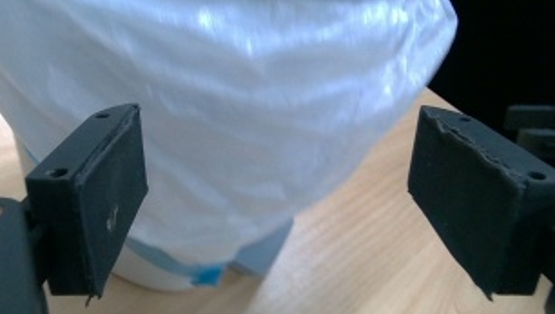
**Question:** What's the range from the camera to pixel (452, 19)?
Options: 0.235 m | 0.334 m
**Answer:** 0.235 m

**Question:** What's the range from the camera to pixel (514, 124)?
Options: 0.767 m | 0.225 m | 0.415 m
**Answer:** 0.415 m

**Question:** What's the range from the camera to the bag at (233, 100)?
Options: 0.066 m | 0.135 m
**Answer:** 0.135 m

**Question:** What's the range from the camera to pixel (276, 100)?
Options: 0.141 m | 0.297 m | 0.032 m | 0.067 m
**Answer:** 0.141 m

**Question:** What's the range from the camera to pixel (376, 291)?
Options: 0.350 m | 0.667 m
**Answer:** 0.350 m

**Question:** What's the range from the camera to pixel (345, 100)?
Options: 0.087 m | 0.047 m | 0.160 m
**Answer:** 0.160 m

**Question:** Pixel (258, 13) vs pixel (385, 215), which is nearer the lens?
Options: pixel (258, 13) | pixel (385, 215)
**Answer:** pixel (258, 13)

